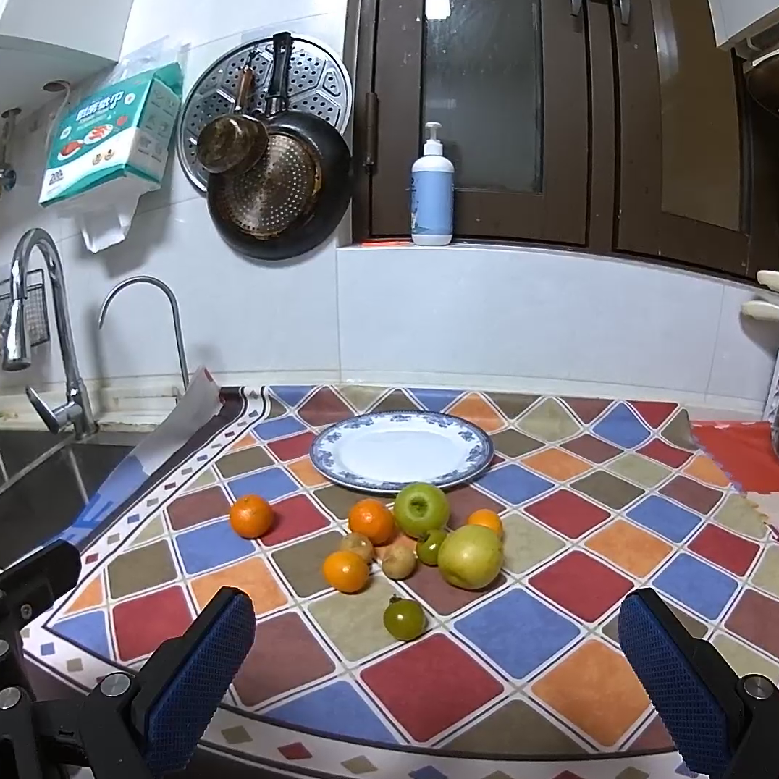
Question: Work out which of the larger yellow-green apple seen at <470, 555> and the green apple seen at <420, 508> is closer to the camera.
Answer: The larger yellow-green apple is nearer the lens.

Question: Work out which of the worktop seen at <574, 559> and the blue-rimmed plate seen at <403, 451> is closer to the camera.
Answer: The worktop is nearer the lens.

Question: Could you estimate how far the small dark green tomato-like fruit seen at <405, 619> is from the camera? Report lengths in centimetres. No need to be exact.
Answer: 29 cm from the camera.

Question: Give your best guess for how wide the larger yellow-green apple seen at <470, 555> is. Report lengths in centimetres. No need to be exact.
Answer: Around 5 cm across.

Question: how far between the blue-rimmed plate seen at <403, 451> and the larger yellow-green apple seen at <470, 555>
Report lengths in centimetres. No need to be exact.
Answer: Approximately 25 cm.

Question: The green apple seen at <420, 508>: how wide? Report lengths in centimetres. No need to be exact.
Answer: About 5 cm.

